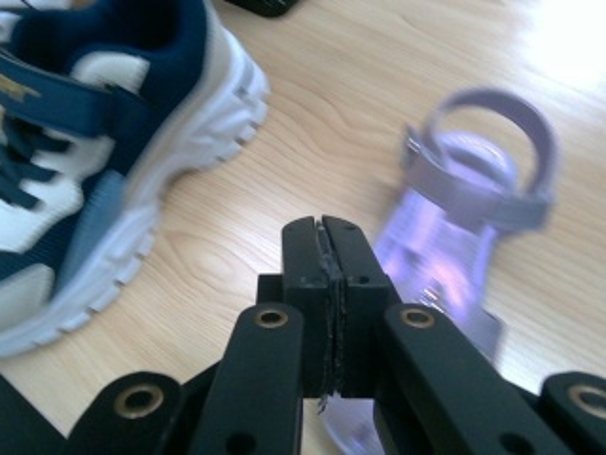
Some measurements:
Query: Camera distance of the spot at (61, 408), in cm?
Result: About 18.8 cm.
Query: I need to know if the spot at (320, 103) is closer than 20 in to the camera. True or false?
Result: True.
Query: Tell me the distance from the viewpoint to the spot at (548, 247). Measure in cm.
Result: About 22.1 cm.
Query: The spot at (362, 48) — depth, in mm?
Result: About 292 mm.
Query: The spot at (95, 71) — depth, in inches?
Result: About 6.3 in.
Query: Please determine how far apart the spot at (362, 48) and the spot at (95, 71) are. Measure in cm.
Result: About 19.2 cm.
